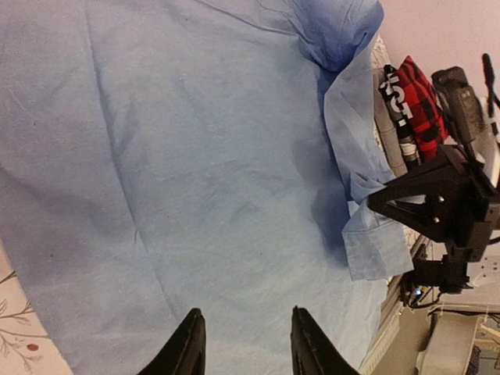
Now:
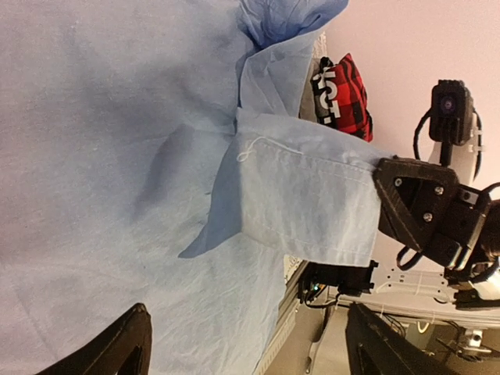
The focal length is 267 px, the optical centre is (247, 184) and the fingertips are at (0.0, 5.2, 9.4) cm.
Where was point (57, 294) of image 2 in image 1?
[187, 274]
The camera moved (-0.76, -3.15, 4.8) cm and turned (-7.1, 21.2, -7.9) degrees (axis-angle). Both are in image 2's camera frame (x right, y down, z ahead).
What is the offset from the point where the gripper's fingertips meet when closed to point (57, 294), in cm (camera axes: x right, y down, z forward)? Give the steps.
Same point in image 1: (187, 274)
Lens distortion: too large to triangulate
Depth by eye: about 11.9 cm
Right of the camera: about -11.1 cm
Down from the camera: about 6.4 cm
From the fingertips = (right, down, depth) - fingertips = (-11.1, 6.4, 11.9) - (0.0, 5.2, 9.4) = (-11.1, 1.2, 2.5) cm
Between the fingers? no
